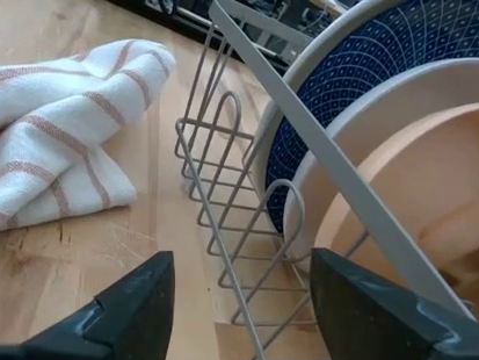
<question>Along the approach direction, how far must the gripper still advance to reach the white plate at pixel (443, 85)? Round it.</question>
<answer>13 cm</answer>
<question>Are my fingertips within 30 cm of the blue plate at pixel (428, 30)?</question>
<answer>yes</answer>
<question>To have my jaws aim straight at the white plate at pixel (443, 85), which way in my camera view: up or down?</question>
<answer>up</answer>
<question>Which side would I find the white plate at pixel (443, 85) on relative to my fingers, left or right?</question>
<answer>right</answer>
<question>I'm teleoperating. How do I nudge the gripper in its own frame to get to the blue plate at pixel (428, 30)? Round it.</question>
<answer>right: 13 cm, up: 8 cm, forward: 17 cm</answer>
